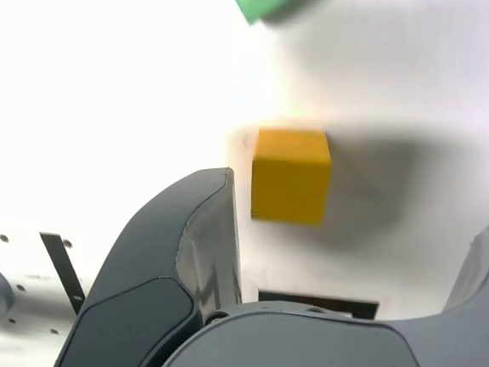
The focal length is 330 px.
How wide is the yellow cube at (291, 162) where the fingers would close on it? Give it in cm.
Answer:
3.9 cm
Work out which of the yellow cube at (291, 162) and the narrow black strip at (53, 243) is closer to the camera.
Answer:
the yellow cube
